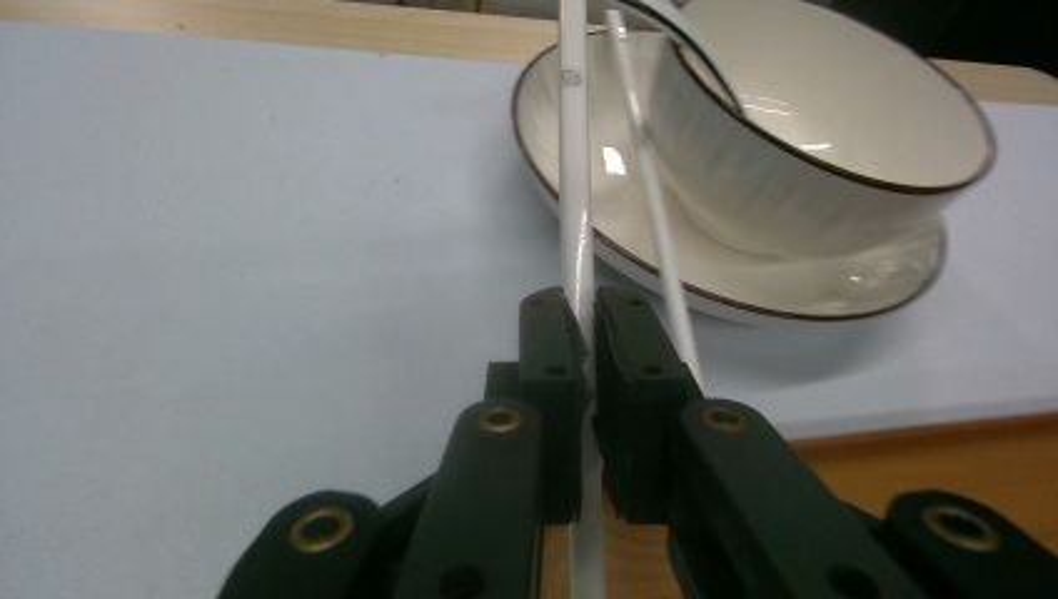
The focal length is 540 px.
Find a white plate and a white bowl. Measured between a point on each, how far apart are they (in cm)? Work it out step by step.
White plate: pixel (759, 290), depth: about 20.5 cm
White bowl: pixel (814, 175), depth: about 15.2 cm
Difference in the image plane: about 3.3 cm
Depth difference = 20.5 - 15.2 = 5.3 cm
Straight-line distance = sqrt(difference in the image plane^2 + depth difference^2) = sqrt(3.3^2 + 5.3^2) = 6.2 cm
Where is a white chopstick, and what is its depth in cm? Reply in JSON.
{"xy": [645, 163], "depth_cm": 19.3}
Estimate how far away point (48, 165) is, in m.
0.183
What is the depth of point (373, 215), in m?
0.200
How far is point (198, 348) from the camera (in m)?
0.154
